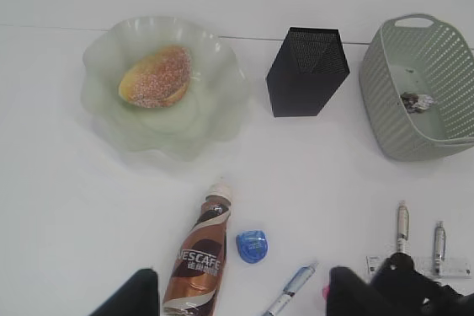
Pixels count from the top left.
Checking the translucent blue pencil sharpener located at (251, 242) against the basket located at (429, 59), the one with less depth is the translucent blue pencil sharpener.
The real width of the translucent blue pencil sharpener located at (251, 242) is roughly 4 cm.
